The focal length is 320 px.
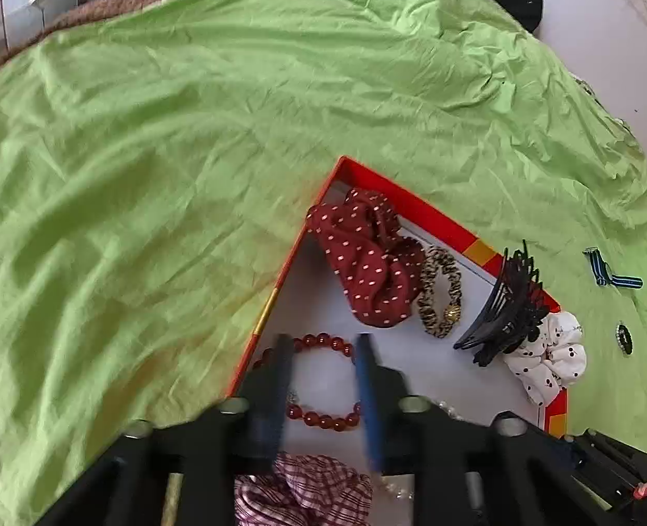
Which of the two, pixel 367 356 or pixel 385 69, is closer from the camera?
pixel 367 356

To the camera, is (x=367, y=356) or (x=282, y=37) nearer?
(x=367, y=356)

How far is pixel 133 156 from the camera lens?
0.530ft

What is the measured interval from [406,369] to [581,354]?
169mm

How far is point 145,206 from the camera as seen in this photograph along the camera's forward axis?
161mm

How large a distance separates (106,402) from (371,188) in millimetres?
210

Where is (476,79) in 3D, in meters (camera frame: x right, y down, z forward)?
(0.229, -0.274, 0.381)

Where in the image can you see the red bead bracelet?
(322, 381)

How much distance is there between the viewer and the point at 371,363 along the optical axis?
4.00 inches

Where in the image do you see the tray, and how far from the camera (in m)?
[436,215], 0.228 m

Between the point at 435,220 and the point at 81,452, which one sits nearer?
the point at 81,452

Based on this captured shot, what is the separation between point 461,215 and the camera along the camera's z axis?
0.285 metres

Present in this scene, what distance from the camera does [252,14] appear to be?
0.296 m

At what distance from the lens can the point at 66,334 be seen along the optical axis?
11.2 centimetres

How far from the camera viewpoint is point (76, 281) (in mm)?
124

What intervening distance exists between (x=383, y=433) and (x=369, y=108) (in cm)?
30.5

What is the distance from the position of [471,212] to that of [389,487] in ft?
0.849

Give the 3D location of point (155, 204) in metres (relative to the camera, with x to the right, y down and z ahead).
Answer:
(-0.097, -0.034, 0.165)

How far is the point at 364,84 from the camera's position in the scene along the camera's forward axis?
0.316 metres
